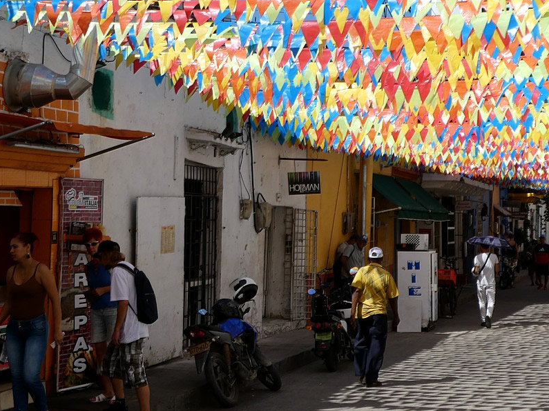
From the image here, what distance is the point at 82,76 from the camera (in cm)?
806

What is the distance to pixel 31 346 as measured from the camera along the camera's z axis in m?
6.58

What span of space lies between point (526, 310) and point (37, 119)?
1542 centimetres

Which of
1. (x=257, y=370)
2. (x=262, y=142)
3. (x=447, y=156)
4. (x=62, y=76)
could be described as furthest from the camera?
(x=447, y=156)

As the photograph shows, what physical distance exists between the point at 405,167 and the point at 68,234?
15.7 meters

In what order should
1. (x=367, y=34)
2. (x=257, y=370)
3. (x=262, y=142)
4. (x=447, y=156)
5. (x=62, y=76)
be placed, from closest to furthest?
(x=367, y=34) → (x=62, y=76) → (x=257, y=370) → (x=262, y=142) → (x=447, y=156)

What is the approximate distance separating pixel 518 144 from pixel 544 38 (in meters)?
9.08

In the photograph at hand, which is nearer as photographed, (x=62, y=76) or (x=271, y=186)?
(x=62, y=76)

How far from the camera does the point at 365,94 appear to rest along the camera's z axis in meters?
10.3

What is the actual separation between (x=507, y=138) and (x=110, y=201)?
6.96 m

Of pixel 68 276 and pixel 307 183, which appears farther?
pixel 307 183

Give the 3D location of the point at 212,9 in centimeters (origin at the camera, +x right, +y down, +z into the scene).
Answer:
(-48, -151, 646)

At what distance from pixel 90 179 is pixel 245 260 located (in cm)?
497

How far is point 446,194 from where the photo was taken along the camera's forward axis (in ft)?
89.7

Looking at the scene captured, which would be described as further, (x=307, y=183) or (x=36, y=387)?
(x=307, y=183)

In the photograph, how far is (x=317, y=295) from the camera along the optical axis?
11.8 metres

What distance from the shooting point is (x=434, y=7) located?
22.4ft

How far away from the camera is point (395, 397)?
9.23m

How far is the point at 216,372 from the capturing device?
8.65m

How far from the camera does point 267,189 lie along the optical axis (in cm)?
1465

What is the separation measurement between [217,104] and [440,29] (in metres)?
5.22

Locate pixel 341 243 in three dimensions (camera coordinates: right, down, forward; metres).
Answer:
(1.45, 0.81, 18.26)

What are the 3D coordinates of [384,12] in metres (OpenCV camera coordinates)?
(0.90, -1.59, 6.88)
